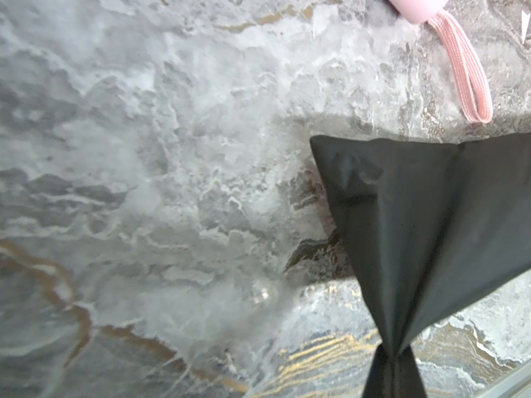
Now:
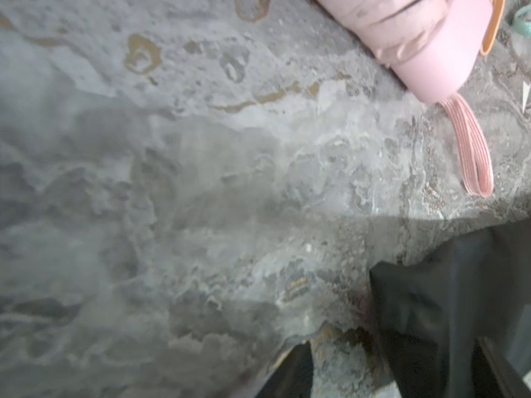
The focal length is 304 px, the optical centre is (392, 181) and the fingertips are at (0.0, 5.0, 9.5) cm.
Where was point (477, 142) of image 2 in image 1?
[472, 65]
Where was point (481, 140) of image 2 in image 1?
[476, 64]
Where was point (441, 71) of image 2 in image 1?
out of view
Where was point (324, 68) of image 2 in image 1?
out of view
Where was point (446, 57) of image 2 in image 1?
out of view
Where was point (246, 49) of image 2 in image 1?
out of view
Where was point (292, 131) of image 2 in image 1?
[290, 52]
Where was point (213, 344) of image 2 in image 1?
[237, 239]
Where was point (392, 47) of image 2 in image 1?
out of view
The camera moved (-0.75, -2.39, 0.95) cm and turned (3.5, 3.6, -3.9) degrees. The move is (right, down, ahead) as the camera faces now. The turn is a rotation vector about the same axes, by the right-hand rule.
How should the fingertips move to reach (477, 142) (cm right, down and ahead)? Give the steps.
In image 1: (472, 65)
Lens distortion: small, but non-square pixels can throw off triangulation
Estimated depth ≈ 15.0 cm
Right of the camera = (x - centre x) * depth / focal length = (477 - 392) * 15.0 / 304 = 4.2 cm
Down from the camera = (y - centre y) * depth / focal length = (142 - 181) * 15.0 / 304 = -1.9 cm
Offset = (right, down, depth) - fingertips = (4.2, -1.9, 15.0) - (0.0, 5.0, 9.5) = (4.2, -6.9, 5.5) cm
Between the fingers? no
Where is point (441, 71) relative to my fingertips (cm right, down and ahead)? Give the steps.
In image 1: out of view, so can't triangulate
Estimated depth ≈ 10.7 cm
Right of the camera ≈ 1.7 cm
Down from the camera ≈ -3.6 cm
Offset = (right, down, depth) - fingertips = (1.7, -3.6, 10.7) - (0.0, 5.0, 9.5) = (1.7, -8.6, 1.2) cm
Between the fingers? no
